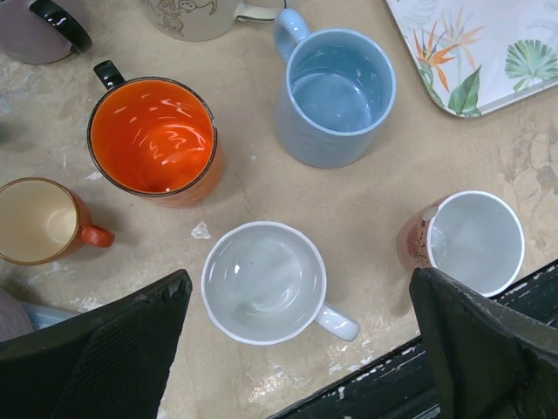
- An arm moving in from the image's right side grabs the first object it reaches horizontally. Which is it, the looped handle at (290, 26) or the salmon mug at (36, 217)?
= the looped handle
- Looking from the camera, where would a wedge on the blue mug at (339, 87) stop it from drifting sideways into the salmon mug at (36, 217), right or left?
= left
